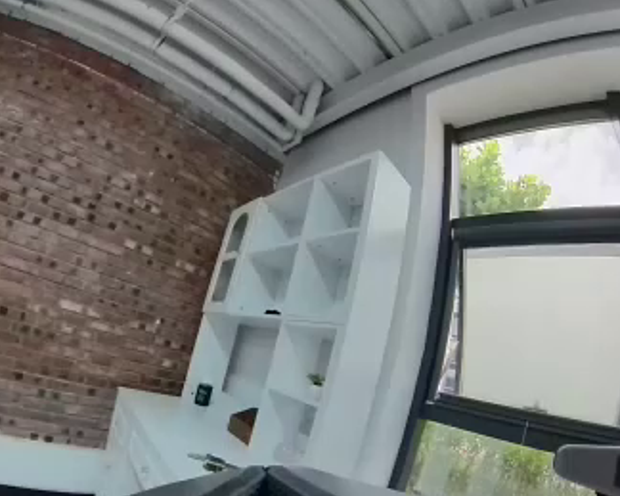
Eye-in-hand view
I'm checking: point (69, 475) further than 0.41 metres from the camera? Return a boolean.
true
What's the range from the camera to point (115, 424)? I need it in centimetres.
94.8 centimetres
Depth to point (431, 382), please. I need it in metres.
1.102 metres
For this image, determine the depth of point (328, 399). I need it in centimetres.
74.0 centimetres
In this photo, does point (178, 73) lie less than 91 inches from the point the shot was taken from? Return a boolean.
true
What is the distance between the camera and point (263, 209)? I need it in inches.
60.1 inches
